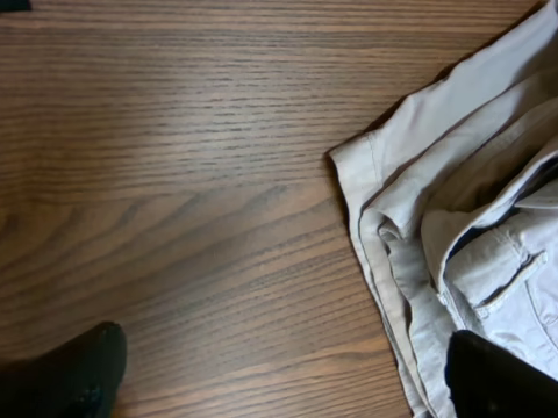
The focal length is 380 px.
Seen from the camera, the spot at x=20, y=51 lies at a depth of 19 centimeters.
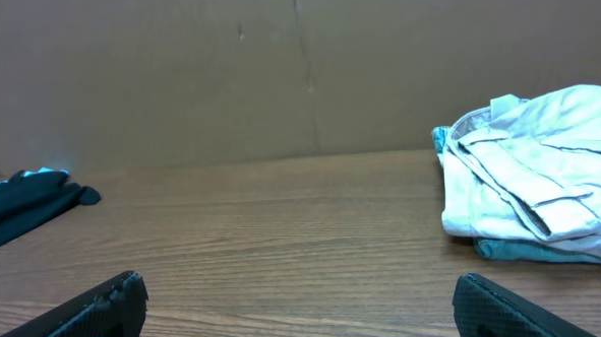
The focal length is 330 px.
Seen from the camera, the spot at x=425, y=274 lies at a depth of 33 centimeters.
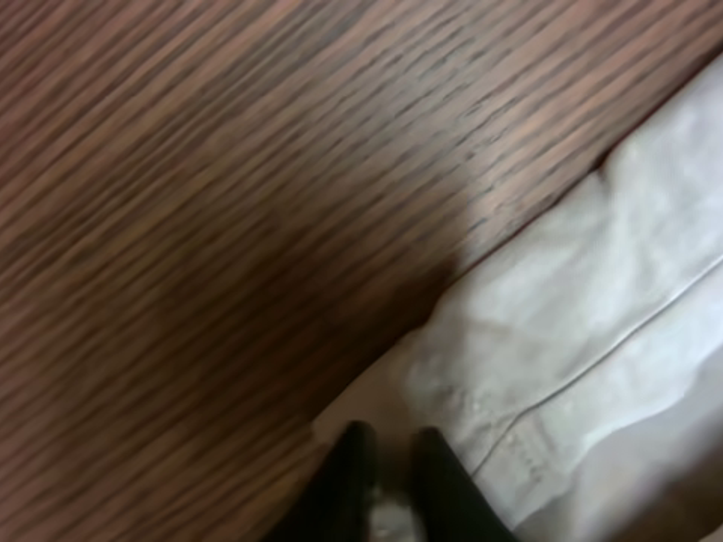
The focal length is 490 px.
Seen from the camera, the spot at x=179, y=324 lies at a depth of 12 centimeters.
